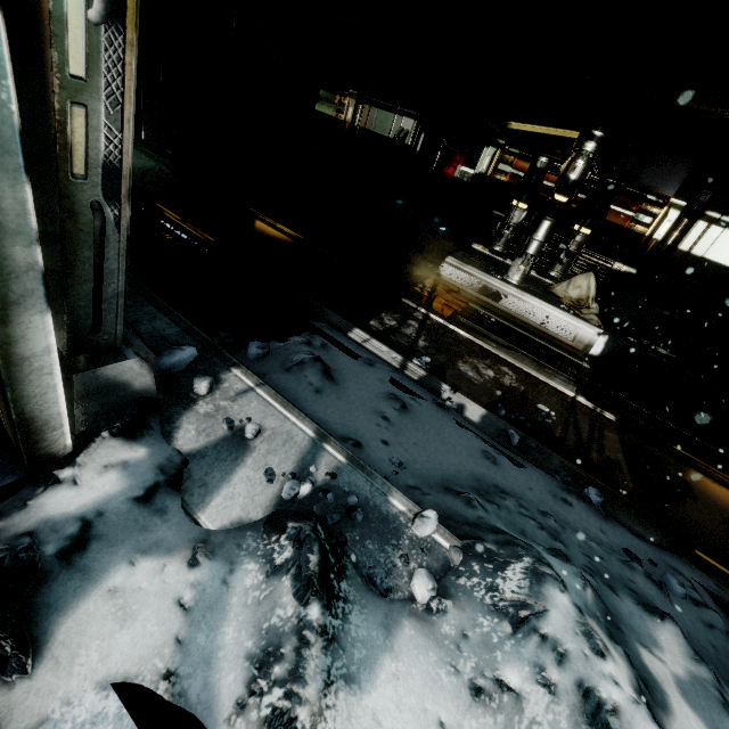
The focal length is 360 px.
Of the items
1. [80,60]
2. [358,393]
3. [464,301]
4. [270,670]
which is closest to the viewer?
[80,60]

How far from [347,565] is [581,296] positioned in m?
6.86

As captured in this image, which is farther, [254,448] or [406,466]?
[406,466]

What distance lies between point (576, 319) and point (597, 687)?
5769 millimetres

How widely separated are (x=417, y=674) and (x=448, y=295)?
5210 millimetres

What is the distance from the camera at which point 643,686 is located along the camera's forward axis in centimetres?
120

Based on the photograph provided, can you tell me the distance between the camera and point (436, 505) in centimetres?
207

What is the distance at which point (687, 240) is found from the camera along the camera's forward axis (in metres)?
6.25

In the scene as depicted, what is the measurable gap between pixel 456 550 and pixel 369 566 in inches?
17.0

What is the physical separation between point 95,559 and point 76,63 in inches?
52.7

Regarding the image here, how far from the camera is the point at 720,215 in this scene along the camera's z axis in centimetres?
595

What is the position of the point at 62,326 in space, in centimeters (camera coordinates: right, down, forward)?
(-107, -13, 129)

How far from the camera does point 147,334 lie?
2217 mm

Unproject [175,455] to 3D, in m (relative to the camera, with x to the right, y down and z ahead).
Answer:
(-0.82, 0.40, 1.59)

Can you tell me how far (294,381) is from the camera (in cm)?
283

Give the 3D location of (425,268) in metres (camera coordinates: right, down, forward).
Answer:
(1.13, -1.78, 6.76)

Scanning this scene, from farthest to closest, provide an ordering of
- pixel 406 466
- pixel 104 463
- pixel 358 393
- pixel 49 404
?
pixel 358 393 → pixel 406 466 → pixel 104 463 → pixel 49 404

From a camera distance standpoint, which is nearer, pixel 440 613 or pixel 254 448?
pixel 440 613

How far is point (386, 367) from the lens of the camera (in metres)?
3.62

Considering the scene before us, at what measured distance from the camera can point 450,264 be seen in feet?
21.9

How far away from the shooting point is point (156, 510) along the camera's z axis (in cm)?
135

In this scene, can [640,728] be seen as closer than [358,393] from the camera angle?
Yes
